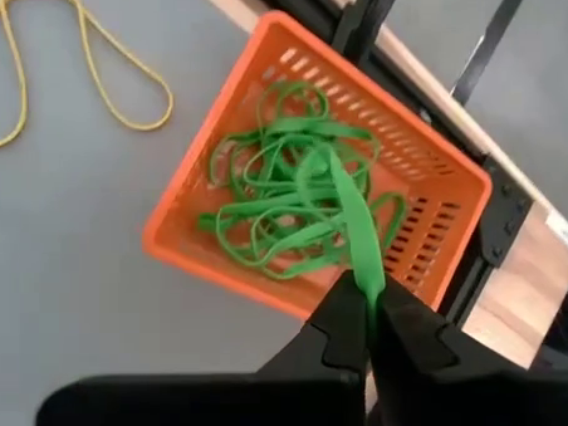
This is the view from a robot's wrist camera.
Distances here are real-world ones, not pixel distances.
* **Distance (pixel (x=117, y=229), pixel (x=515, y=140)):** 154 cm.
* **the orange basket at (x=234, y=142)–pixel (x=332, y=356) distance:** 17 cm.
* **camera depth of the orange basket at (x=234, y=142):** 22 cm.
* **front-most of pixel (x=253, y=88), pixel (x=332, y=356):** Pixel (x=332, y=356).
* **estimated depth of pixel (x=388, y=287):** 9 cm.
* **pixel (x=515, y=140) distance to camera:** 141 cm.
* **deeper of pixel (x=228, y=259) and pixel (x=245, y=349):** Pixel (x=245, y=349).
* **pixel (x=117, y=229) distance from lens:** 21 cm.
